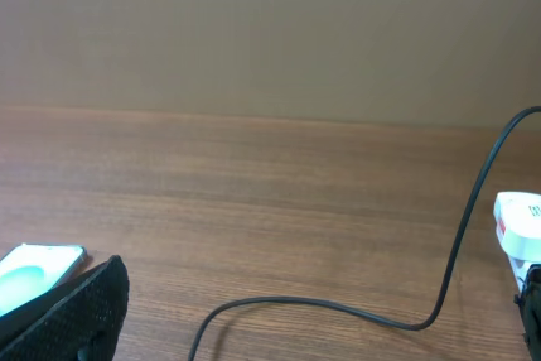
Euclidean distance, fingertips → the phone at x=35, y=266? I estimate 14.2 inches.
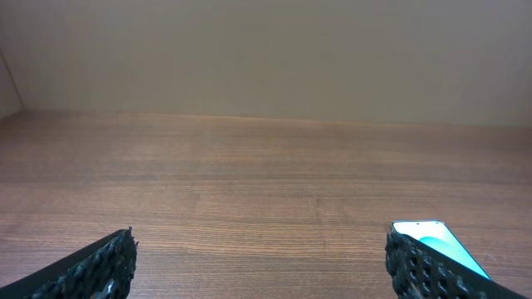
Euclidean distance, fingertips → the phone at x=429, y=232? I estimate 12.3 inches.
